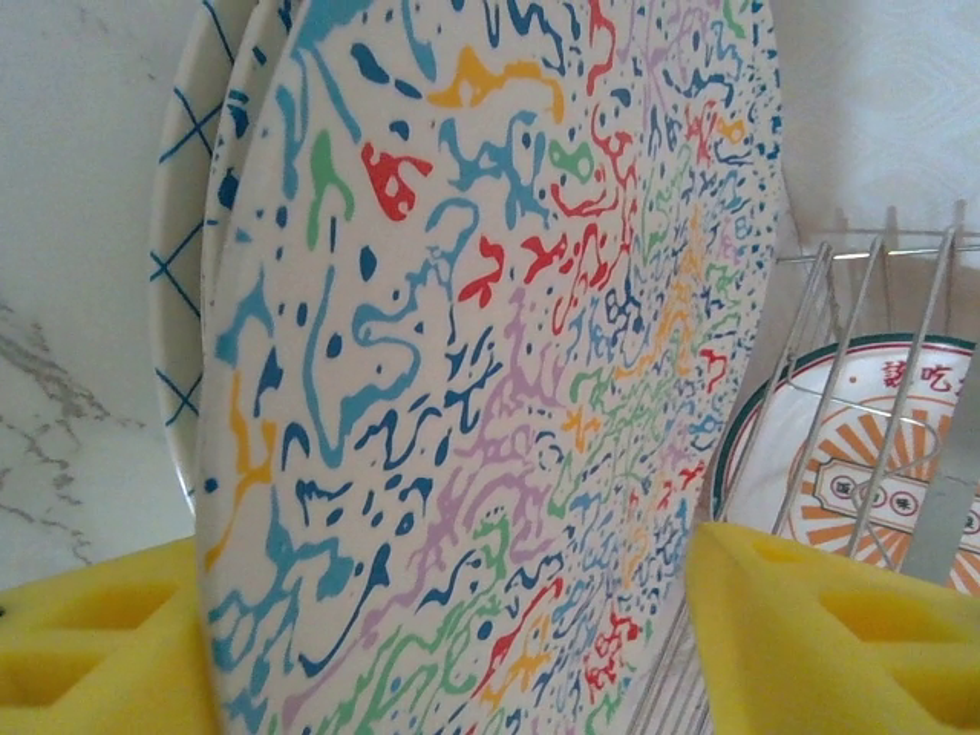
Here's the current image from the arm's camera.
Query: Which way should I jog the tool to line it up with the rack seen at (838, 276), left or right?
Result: Right
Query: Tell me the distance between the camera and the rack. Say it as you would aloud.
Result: Thirty-two centimetres
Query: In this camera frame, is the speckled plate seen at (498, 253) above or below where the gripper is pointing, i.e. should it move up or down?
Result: Up
